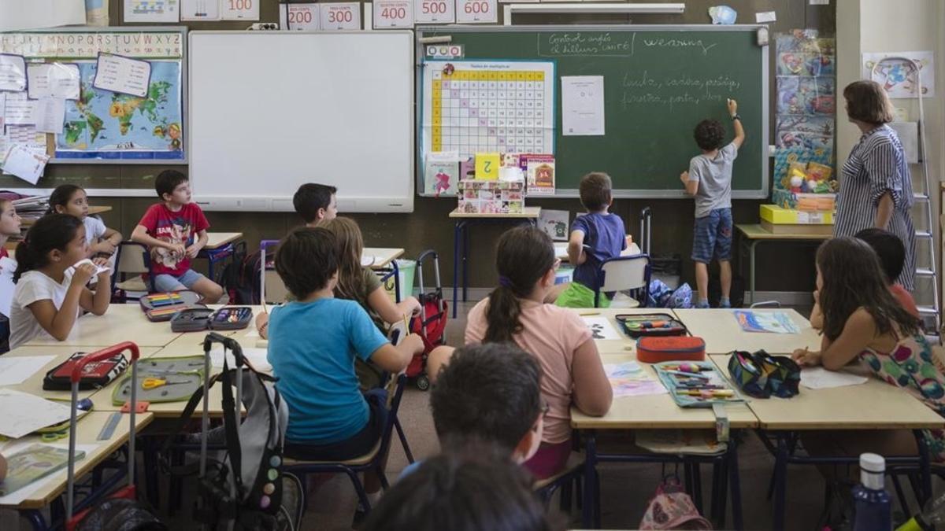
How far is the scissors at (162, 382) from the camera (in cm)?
261.5
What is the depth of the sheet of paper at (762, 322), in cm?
328.3
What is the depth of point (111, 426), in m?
2.31
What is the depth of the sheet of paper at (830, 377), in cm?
256.8
